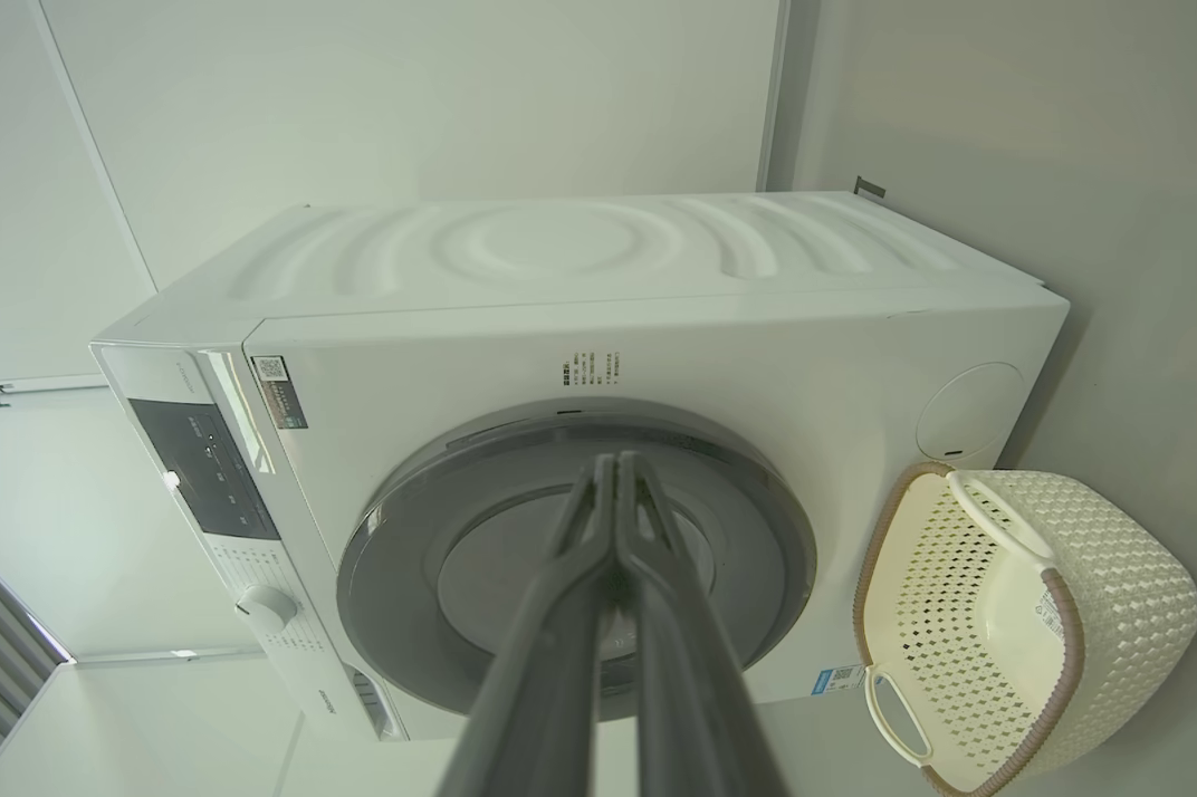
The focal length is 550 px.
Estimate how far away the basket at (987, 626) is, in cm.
51.6
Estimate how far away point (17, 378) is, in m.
0.993
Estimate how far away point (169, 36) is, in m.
0.778
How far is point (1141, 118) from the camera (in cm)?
41.9
